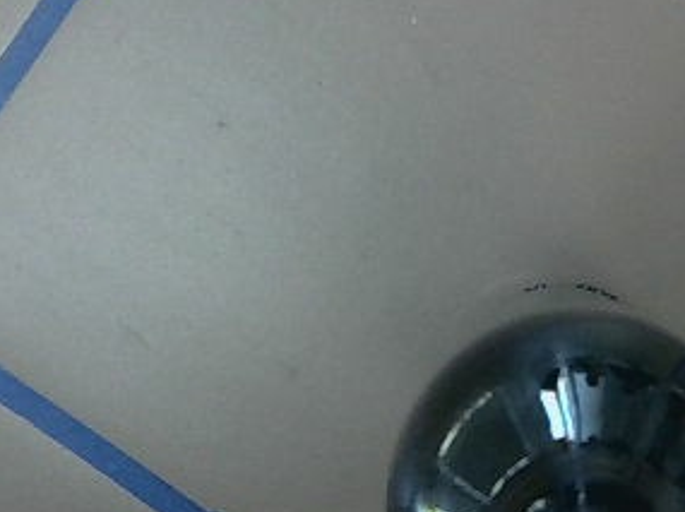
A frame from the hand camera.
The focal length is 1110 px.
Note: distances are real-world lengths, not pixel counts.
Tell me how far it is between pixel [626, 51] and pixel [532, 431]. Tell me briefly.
About 19.3 cm apart.
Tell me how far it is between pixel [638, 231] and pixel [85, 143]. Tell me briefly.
About 18.4 cm apart.
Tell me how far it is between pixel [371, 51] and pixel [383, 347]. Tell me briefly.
About 9.7 cm apart.
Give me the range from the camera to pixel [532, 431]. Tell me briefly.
About 19.2 cm from the camera.
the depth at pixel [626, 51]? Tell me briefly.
34.9 cm or so.
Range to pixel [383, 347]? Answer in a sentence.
The depth is 36.9 cm.
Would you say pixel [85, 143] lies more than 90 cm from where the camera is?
no
